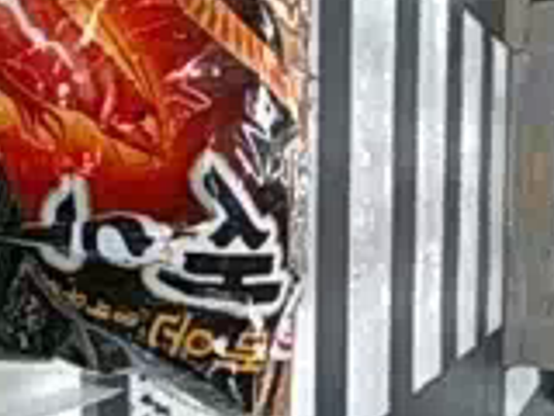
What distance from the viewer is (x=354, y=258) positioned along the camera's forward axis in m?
3.239

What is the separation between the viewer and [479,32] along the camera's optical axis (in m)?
5.184

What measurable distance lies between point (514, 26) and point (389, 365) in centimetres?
344.4

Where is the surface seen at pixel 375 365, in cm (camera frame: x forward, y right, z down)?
(350.4, 45.7, 73.8)

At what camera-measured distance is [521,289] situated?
651.2 centimetres

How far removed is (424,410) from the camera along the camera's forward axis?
4.208m

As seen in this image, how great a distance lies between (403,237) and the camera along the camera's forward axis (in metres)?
3.811

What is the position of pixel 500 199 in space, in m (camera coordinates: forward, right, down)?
(5.995, 1.759, -0.065)

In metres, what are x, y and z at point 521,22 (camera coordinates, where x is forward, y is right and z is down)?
(6.038, 1.926, -1.466)

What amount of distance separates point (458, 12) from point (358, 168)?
1.917m

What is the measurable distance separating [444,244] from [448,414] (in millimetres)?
1078

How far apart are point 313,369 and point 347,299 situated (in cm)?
40.7

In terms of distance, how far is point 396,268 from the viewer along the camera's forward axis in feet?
12.179

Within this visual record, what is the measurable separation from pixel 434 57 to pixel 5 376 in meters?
3.964

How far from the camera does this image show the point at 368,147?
10.994 feet

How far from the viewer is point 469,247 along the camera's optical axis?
507.9 cm

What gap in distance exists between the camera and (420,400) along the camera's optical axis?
4.159 metres
